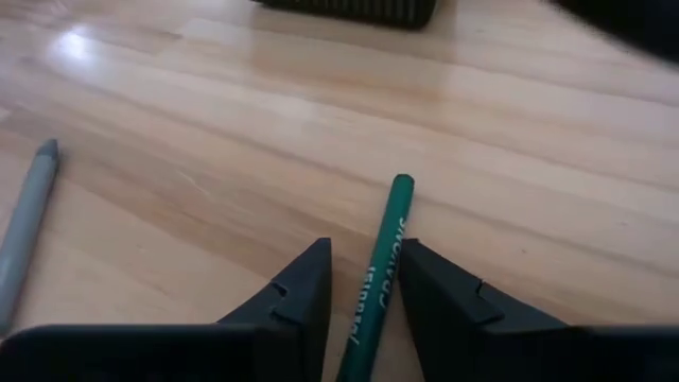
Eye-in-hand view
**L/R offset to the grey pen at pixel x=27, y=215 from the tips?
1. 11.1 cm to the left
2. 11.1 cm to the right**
1

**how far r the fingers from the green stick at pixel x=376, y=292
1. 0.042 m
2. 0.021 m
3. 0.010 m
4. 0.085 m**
2

